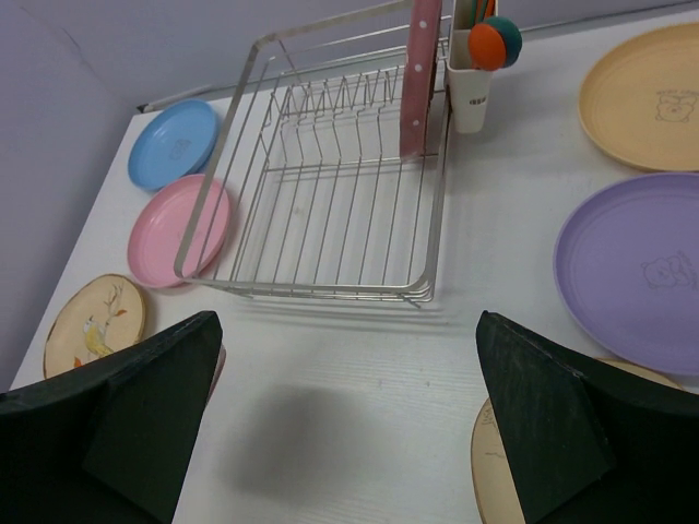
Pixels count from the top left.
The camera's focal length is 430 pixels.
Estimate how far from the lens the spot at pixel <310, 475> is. 45.4 centimetres
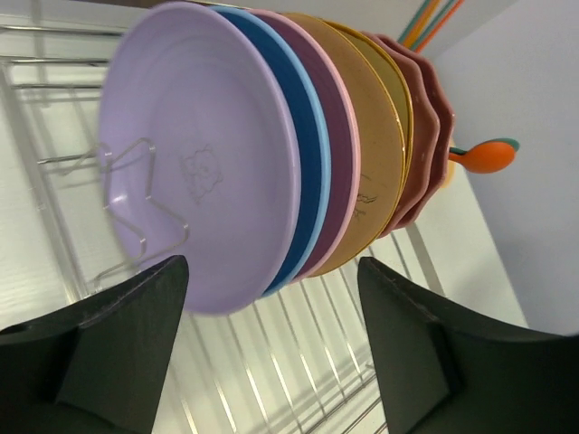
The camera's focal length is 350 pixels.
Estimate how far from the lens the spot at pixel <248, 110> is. 19.2 centimetres
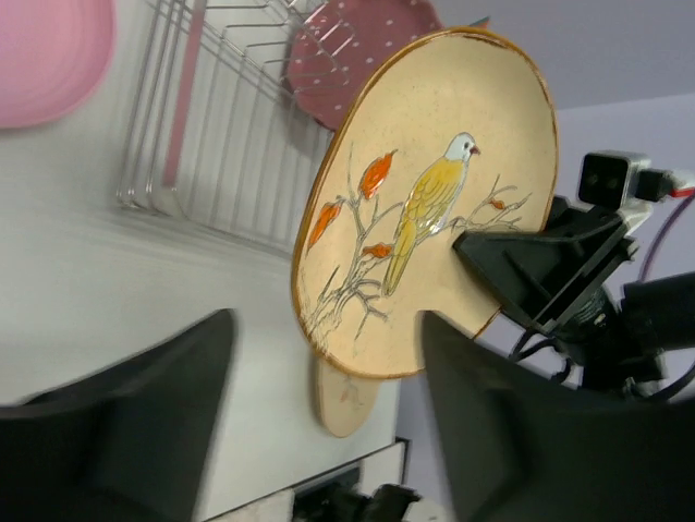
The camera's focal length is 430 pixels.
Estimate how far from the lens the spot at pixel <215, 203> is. 45.0 centimetres
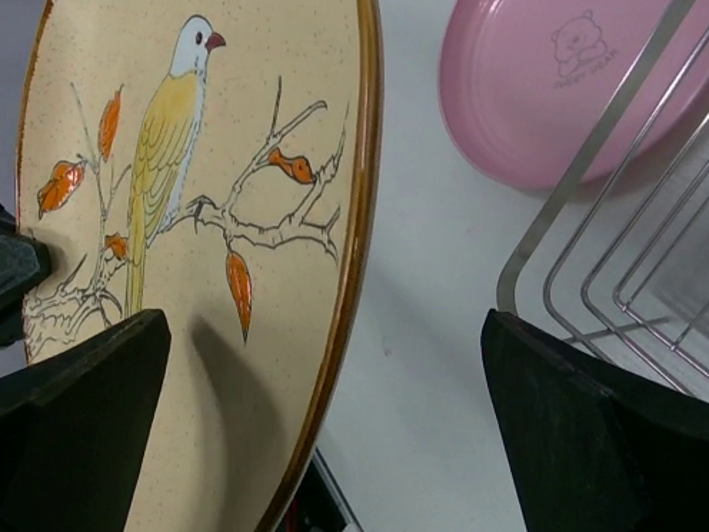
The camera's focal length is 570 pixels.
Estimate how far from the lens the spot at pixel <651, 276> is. 32.8 centimetres
